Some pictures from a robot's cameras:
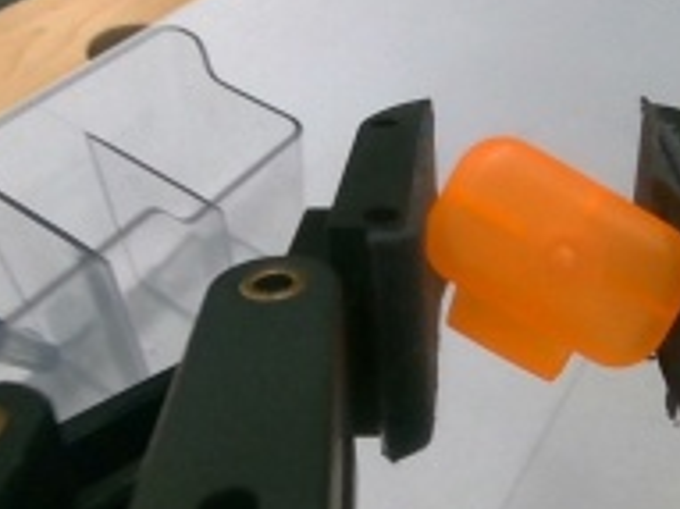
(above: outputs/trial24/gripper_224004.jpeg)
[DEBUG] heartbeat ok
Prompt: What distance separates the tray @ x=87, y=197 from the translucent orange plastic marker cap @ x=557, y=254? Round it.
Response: ~0.23 metres.

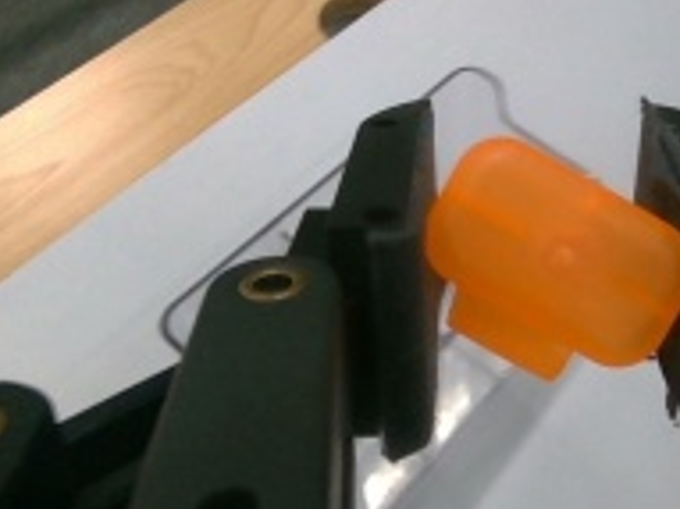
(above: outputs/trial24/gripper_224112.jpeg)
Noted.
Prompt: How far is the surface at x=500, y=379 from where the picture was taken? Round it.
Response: ~0.30 metres.

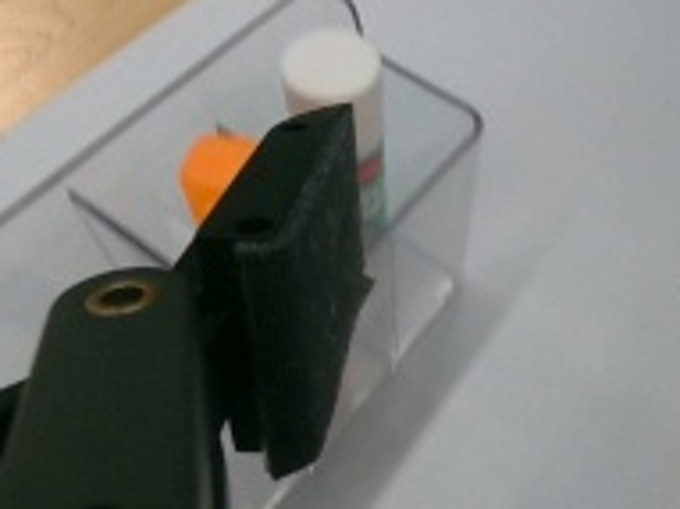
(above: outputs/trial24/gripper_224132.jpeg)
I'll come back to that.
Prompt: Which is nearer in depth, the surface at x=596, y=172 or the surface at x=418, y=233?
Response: The surface at x=418, y=233.

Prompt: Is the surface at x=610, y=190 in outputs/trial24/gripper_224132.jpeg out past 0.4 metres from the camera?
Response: No.

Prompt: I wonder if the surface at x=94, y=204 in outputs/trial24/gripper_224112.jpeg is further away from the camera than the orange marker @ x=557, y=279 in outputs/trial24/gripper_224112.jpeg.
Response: Yes.

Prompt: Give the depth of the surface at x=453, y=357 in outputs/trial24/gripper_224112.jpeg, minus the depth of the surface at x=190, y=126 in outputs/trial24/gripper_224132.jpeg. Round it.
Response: 0.10 metres.

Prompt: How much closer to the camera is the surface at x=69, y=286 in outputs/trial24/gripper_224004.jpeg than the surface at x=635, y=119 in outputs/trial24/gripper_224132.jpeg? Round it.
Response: 0.10 metres.

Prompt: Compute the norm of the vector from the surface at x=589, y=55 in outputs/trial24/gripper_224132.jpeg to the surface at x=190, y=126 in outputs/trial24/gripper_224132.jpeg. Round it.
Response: ~0.20 metres.

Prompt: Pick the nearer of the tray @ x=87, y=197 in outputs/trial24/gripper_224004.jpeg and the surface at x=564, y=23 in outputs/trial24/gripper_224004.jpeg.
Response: The tray @ x=87, y=197 in outputs/trial24/gripper_224004.jpeg.

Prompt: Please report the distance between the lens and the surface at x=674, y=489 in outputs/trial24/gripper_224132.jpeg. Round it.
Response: ~0.23 metres.

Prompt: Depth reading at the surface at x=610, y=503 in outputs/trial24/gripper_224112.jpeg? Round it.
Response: ~0.27 metres.

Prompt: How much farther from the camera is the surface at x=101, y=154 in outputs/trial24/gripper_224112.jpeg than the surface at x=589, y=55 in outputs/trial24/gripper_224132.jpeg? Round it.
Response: 0.07 metres.

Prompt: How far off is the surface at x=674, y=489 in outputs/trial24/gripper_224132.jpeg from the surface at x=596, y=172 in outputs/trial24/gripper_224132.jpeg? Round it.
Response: ~0.13 metres.

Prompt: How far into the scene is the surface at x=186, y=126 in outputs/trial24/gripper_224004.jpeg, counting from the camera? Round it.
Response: ~0.30 metres.

